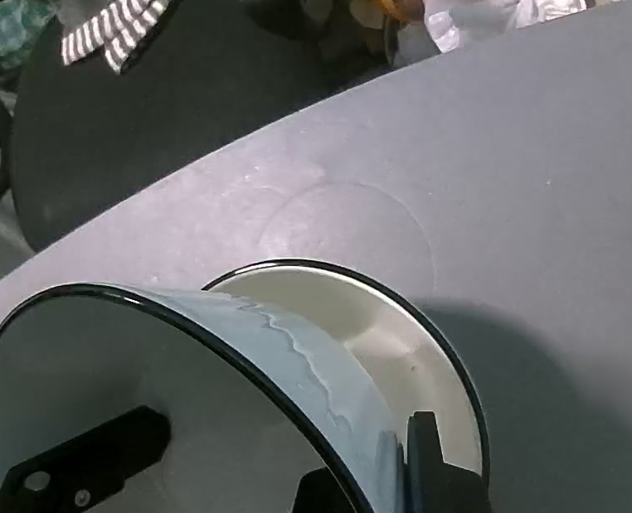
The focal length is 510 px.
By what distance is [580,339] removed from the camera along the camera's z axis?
0.162 metres

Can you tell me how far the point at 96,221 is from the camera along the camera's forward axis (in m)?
0.252

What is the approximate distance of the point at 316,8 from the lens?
0.392 metres

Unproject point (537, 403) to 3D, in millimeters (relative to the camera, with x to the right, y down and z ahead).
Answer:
(80, 53, 166)

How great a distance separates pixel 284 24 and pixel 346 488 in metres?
0.345

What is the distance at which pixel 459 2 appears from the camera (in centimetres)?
54.4

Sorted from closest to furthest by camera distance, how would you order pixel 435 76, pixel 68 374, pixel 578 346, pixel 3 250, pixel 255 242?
pixel 68 374, pixel 578 346, pixel 435 76, pixel 255 242, pixel 3 250

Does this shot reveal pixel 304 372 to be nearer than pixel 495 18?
Yes

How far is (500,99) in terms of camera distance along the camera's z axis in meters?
0.180

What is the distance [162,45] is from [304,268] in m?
0.504

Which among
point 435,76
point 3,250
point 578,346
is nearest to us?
point 578,346

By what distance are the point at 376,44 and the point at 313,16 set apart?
13.42 inches

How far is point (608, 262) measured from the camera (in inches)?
6.31

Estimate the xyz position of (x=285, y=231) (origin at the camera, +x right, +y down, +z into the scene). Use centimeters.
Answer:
(-1.3, -1.0, 20.9)

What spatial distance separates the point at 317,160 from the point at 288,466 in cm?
12.2

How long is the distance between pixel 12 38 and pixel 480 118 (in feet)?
4.821

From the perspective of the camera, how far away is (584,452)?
0.157 meters

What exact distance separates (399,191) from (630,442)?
13.2cm

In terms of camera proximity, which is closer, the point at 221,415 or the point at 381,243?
the point at 221,415

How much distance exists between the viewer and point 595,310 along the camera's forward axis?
0.527ft

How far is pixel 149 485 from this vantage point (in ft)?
0.471

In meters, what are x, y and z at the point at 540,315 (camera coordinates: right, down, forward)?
(0.080, 0.021, 0.168)

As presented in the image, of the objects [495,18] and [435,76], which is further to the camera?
[495,18]
